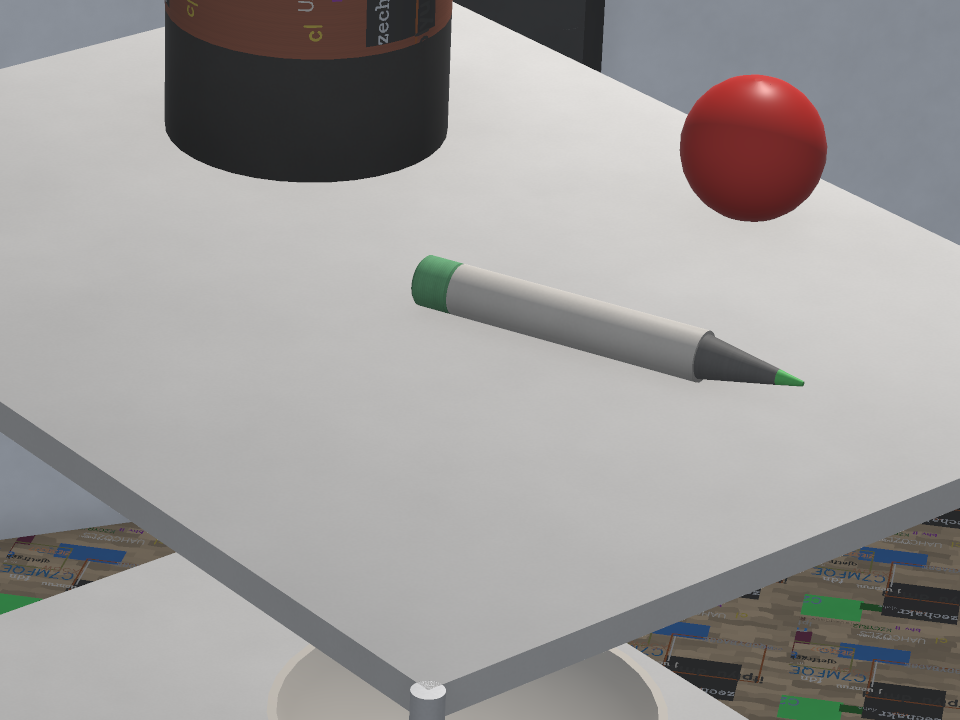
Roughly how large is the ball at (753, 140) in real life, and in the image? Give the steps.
Physical size ≈ 4.3 cm
Edge pixels: (753, 75), (753, 221)
Size in the image = 221 − 75 = 146 px
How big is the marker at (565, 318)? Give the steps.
Physical size ≈ 11.7 cm
Edge pixels: (413, 277), (803, 383)
Size in the image = √((803 − 413)² + (383 − 277)²) = 404 px
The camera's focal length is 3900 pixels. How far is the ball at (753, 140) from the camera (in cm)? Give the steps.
Distance from the camera = focal length × physical size / size in the image = 3900 × 4.3 / 146 = 114.9 cm
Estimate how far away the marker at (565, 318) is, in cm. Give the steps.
Distance from the camera = focal length × physical size / size in the image = 3900 × 11.7 / 404 = 112.9 cm
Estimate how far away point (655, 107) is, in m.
1.236
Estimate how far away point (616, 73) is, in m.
3.896
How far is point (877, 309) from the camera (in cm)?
111.0
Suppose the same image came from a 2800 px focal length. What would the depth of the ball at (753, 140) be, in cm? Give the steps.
Distance from the camera = focal length × physical size / size in the image = 2800 × 4.3 / 146 = 82.5 cm
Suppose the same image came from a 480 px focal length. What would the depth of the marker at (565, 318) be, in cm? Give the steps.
Distance from the camera = focal length × physical size / size in the image = 480 × 11.7 / 404 = 13.9 cm
